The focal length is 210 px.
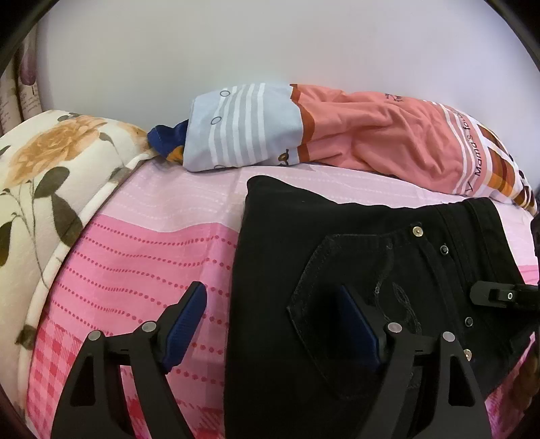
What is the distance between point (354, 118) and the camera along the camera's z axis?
8.48 inches

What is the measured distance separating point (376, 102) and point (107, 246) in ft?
1.198

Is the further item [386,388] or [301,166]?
[301,166]

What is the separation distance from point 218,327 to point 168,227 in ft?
0.370

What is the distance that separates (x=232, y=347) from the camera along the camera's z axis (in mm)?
96

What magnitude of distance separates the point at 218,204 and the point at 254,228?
84 mm

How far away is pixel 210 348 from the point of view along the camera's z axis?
10.8 centimetres

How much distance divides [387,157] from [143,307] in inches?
12.55

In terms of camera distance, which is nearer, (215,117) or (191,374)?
(191,374)

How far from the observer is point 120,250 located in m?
0.155

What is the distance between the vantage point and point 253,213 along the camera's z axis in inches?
5.53

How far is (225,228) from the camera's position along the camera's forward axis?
166 mm

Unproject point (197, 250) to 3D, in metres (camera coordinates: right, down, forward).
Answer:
(-0.058, 0.017, 0.157)

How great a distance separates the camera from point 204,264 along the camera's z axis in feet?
0.477

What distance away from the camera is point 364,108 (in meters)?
0.219

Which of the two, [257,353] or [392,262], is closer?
[257,353]

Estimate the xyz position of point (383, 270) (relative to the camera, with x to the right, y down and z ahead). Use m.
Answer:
(0.073, 0.027, 0.118)

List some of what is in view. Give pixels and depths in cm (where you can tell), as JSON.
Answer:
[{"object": "floral pillow", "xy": [44, 175]}, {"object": "pink bedsheet", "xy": [142, 242], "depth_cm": 16.7}]
